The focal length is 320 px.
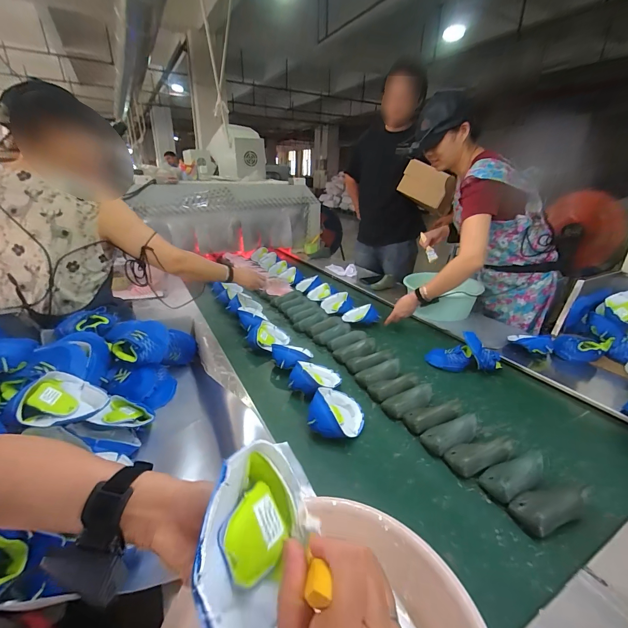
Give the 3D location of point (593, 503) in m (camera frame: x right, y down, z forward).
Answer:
(0.521, 0.355, 0.606)

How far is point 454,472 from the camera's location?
670 millimetres

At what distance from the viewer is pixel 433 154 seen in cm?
117.2

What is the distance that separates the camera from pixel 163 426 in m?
0.738

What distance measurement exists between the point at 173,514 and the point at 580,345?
1219 millimetres

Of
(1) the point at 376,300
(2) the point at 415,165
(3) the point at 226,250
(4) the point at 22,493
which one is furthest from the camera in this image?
(3) the point at 226,250

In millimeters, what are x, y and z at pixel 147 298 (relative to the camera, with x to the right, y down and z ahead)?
(-753, -72, 1471)

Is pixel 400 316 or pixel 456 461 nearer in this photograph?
pixel 456 461

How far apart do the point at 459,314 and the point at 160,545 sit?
49.54 inches

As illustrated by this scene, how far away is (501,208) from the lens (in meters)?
1.117

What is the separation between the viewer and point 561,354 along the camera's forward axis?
1.047 m

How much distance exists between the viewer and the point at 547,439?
76.0 cm

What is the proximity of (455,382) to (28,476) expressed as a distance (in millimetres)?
955

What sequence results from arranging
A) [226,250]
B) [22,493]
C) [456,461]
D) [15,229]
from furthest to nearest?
[226,250], [15,229], [456,461], [22,493]

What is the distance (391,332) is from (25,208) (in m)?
1.233

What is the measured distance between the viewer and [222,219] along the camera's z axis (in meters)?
2.087

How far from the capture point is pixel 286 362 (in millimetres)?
959

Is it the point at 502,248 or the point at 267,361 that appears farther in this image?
the point at 502,248

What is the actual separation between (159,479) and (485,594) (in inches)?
19.52

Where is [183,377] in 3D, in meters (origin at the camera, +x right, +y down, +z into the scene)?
(-0.359, 0.174, 0.890)

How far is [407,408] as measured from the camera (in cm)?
81.5

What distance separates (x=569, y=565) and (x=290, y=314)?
3.500ft

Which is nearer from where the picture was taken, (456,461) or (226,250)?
(456,461)
